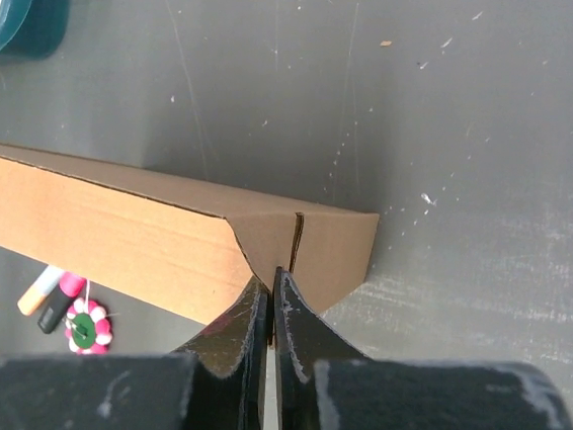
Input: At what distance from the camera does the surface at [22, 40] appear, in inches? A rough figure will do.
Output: Somewhere near 18 inches.
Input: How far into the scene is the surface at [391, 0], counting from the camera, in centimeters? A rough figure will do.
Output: That's 33 centimeters.
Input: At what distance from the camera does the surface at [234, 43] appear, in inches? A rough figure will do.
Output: 15 inches or so.
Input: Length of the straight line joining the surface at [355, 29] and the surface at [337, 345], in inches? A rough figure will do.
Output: I get 13 inches.
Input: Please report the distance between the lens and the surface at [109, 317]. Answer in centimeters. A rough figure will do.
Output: Depth: 45 centimeters.
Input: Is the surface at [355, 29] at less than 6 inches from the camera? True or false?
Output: False
